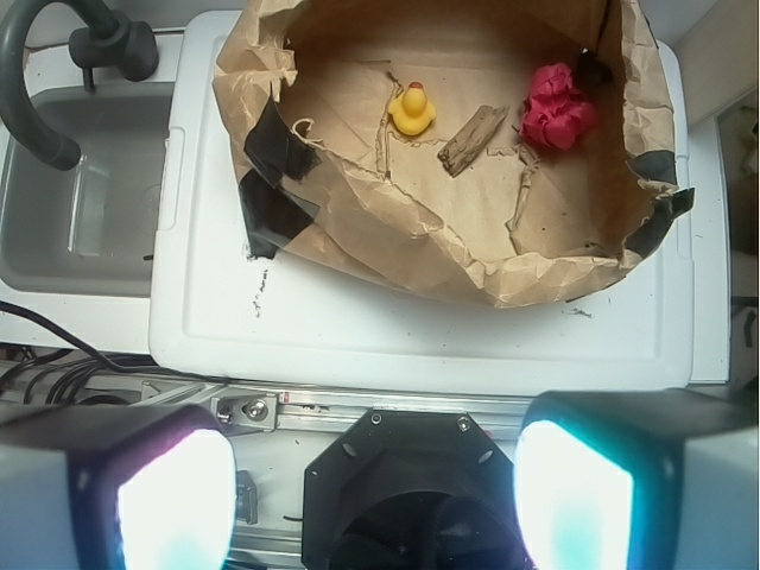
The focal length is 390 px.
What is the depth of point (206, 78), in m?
0.309
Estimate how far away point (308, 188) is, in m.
0.183
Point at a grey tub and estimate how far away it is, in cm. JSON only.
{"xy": [83, 202], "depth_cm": 35.2}
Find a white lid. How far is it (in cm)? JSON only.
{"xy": [416, 334], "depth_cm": 28.6}
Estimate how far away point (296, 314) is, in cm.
29.1
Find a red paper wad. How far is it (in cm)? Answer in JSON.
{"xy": [558, 107], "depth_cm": 25.7}
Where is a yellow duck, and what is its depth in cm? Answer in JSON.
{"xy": [412, 109], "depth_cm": 27.9}
